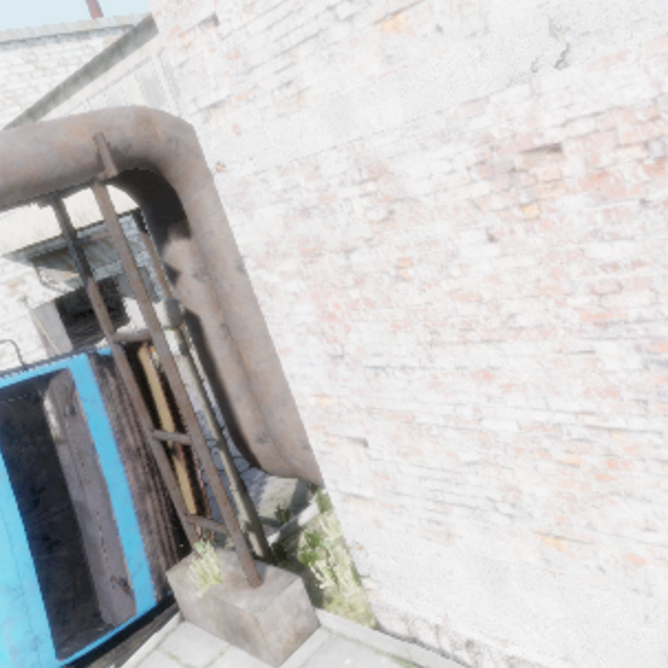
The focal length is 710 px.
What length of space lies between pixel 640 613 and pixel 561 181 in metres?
2.81

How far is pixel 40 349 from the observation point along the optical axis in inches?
935

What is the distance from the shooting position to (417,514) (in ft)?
19.0

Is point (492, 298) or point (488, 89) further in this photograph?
point (492, 298)

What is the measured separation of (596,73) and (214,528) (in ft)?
18.8

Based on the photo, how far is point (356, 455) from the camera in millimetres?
6060

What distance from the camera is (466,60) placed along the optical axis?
12.2 feet

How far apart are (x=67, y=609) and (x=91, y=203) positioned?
10412 millimetres

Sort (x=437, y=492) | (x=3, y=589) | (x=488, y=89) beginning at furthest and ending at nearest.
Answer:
(x=3, y=589) → (x=437, y=492) → (x=488, y=89)

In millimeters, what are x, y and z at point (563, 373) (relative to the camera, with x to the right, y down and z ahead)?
(1370, 218, 4185)

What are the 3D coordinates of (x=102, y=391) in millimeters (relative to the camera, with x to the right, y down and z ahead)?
(-2551, 592, 8046)

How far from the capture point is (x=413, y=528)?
19.4ft

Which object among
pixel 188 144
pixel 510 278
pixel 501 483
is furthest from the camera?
pixel 188 144

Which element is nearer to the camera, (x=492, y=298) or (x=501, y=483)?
(x=492, y=298)

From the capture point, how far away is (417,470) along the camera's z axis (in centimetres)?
556

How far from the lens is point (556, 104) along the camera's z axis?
348 centimetres

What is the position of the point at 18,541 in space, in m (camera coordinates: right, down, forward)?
(-3.02, 1.95, 7.17)

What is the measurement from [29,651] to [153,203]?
4.49 m

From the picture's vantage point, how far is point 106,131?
6.06m

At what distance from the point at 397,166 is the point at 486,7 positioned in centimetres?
116

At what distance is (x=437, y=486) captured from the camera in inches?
215

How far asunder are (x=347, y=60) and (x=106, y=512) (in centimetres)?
569

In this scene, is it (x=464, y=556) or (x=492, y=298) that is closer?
(x=492, y=298)
